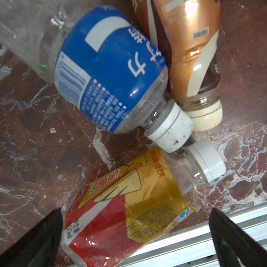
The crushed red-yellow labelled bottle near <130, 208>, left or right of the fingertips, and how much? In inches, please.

The sideways correction needed to align the end effector with the crushed red-yellow labelled bottle near <130, 208> is 0.1 inches left.

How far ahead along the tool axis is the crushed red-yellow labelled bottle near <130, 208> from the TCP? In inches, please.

To be level with the crushed red-yellow labelled bottle near <130, 208>, the gripper must still advance 0.3 inches.

